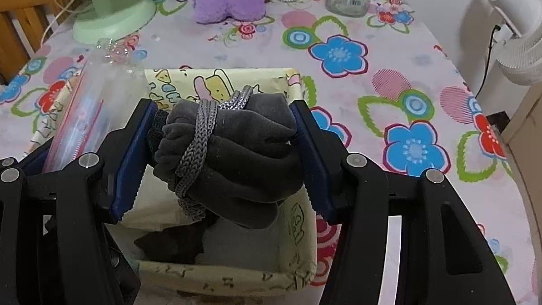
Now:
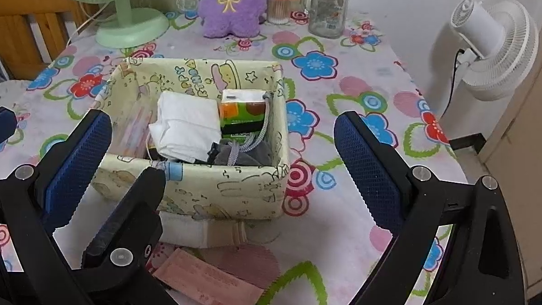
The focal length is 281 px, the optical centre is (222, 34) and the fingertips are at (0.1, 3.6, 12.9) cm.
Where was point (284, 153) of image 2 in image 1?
[308, 248]
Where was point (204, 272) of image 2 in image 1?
out of view
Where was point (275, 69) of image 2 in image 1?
[291, 81]
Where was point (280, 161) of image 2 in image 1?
[299, 259]
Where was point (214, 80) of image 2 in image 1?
[199, 98]
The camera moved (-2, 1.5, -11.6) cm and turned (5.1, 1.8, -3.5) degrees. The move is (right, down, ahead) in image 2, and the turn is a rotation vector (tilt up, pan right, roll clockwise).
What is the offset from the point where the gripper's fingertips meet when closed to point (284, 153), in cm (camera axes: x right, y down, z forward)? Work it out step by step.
Same point in image 1: (308, 248)
Lens distortion: too large to triangulate
Depth ~ 20.6 cm
Right of the camera ~ 5.0 cm
Down from the camera ~ 9.5 cm
Offset = (right, down, depth) - fingertips = (5.0, 9.5, 20.6) - (0.1, 3.6, 12.9) = (4.9, 5.9, 7.7) cm
Would closing now pinch that exact spot? no
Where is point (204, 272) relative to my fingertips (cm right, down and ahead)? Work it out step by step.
Same point in image 1: out of view, so can't triangulate
Depth ~ 18.3 cm
Right of the camera ~ -1.6 cm
Down from the camera ~ 21.2 cm
Offset = (right, down, depth) - fingertips = (-1.6, 21.2, 18.3) - (0.1, 3.6, 12.9) = (-1.7, 17.6, 5.4) cm
Would closing now pinch that exact spot? no
